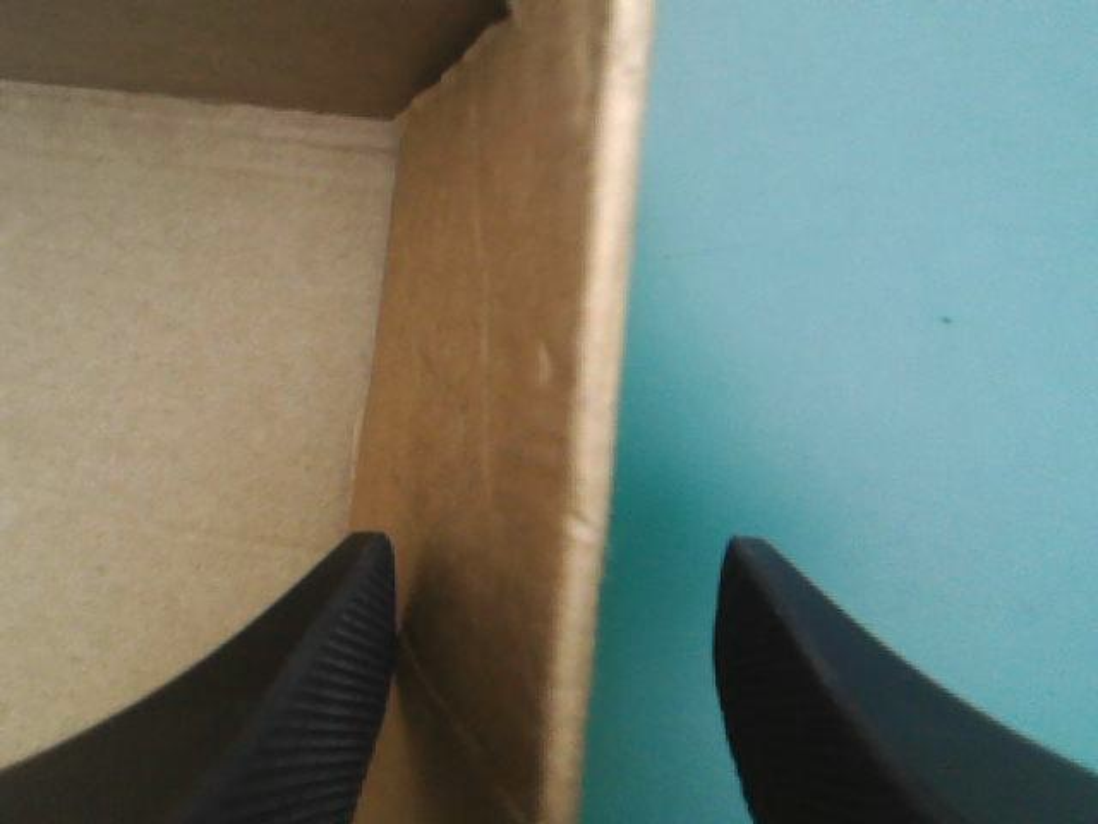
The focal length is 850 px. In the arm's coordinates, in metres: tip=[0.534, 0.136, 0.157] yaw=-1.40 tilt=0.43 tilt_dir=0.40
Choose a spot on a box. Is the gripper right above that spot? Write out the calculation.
Box: at (314, 239)
Where the gripper would land: (579, 539)
Gap right in the picture ≈ -0.057 m
Gap up in the picture ≈ 0.062 m
Picture right, in the arm's axes = (cos(yaw), sin(yaw)) = (cos(-1.40), sin(-1.40)) = (0.170, -0.985)
Picture up, in the arm's axes = (-sin(yaw), cos(yaw)) = (0.985, 0.170)
Move = gap right × picture right + gap up × picture up = -0.057 × (0.170, -0.985) + 0.062 × (0.985, 0.170) = (0.051, 0.067) m
Goal = tip + move = (0.534, 0.136) + (0.051, 0.067) = (0.585, 0.203) m
Distance to move = √(0.051² + 0.067²) = 0.084 m
Lined up (within 0.02 m)? 0.084 ≥ 0.02, so no
